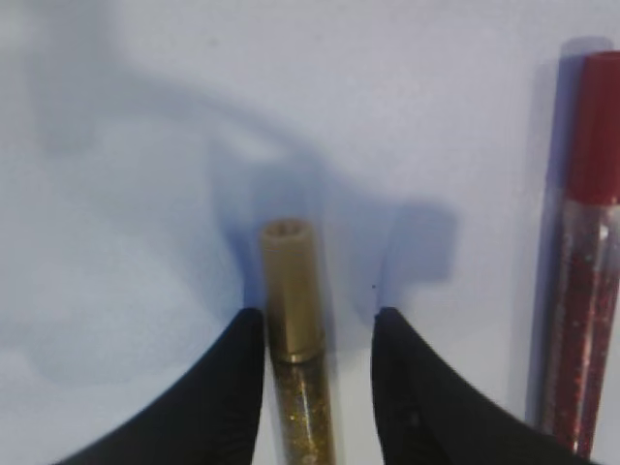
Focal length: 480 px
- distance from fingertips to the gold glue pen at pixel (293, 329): 1 centimeter
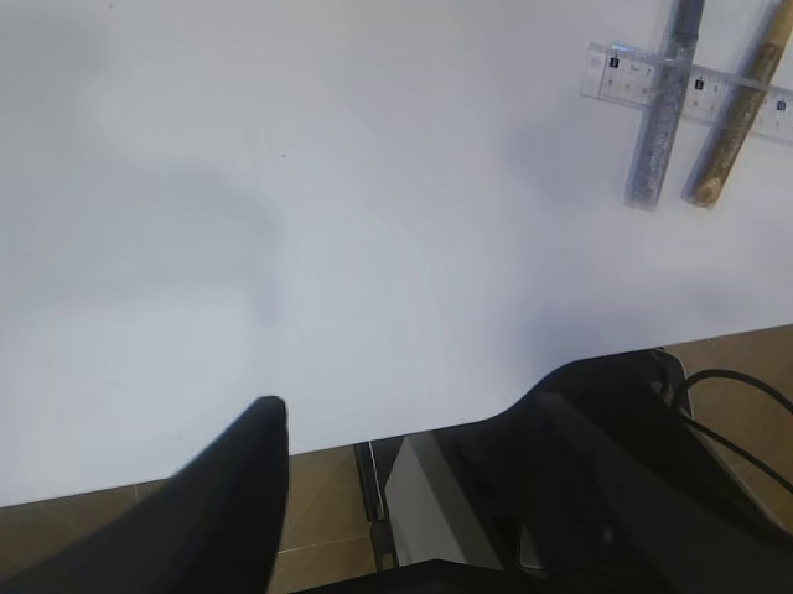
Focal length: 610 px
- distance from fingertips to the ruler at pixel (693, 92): 30 centimeters
